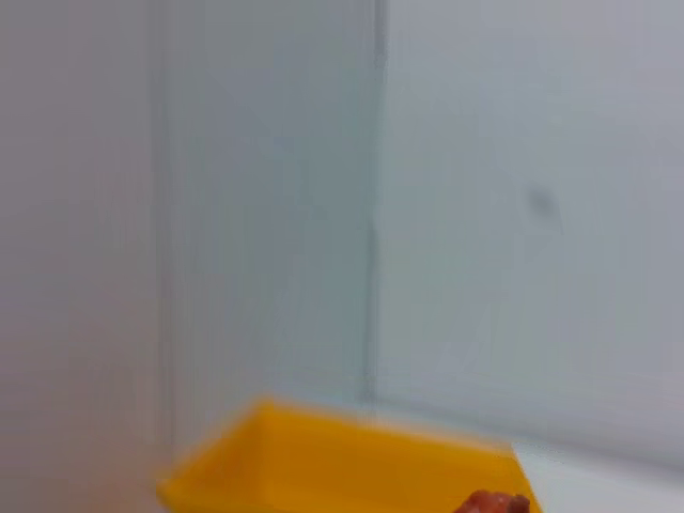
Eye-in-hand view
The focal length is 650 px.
Which is further off, the trash can at (342, 465) or the spot at pixel (460, 284)?
A: the spot at pixel (460, 284) B: the trash can at (342, 465)
A
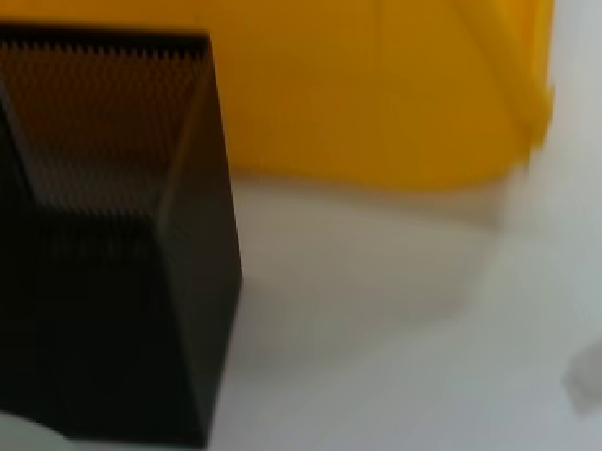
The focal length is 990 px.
Which is further off, the spot at pixel (49, 108) or the spot at pixel (456, 142)?
A: the spot at pixel (456, 142) B: the spot at pixel (49, 108)
A
